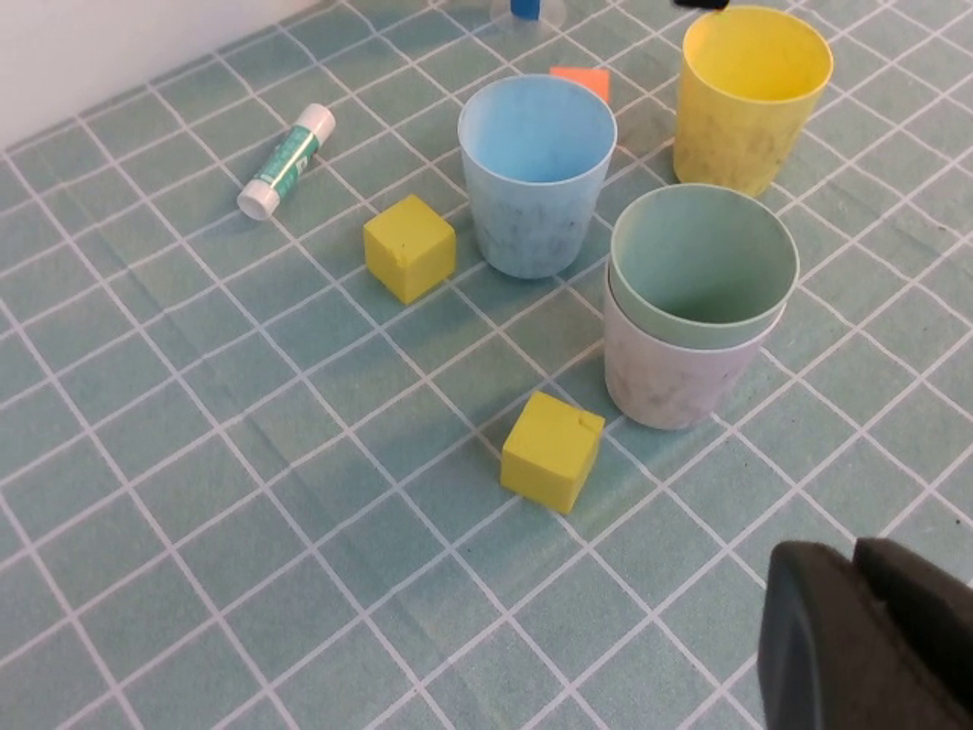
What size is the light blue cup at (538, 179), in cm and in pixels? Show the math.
True span ~ 10.2 cm
Opposite edges: (538, 75), (538, 277)
Span in the image = 277 - 75 = 202 px
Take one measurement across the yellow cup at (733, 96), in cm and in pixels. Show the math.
True span ~ 6.7 cm
Opposite edges: (681, 86), (810, 112)
Span in the image = sqrt((810 - 681)**2 + (112 - 86)**2) = 132 px
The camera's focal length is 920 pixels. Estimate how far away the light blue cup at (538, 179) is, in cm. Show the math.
Depth = focal length * true span / span in the image = 920 * 10.2 / 202 = 46.5 cm
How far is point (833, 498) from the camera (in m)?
0.431
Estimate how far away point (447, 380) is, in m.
0.466
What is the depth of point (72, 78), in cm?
55.9
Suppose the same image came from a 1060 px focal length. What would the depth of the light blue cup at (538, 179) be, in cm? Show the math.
Depth = focal length * true span / span in the image = 1060 * 10.2 / 202 = 53.5 cm
